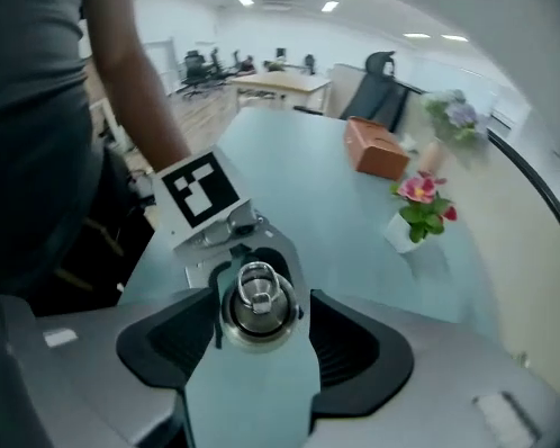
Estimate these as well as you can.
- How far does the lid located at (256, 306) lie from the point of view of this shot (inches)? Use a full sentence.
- From where the picture was taken, the lid located at (256, 306) is about 4.0 in away.
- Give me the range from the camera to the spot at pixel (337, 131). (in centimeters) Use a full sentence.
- The spot at pixel (337, 131) appears at a camera distance of 61.5 cm.
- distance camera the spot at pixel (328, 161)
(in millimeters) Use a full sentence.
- Seen from the camera, the spot at pixel (328, 161) lies at a depth of 467 mm.
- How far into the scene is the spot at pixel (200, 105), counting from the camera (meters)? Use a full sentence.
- Relative to the camera, the spot at pixel (200, 105) sits at a depth of 2.667 m.
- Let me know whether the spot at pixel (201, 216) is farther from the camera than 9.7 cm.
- yes
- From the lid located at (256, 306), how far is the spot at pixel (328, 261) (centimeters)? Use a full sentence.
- Measured point to point, the lid located at (256, 306) and the spot at pixel (328, 261) are 21.0 cm apart.
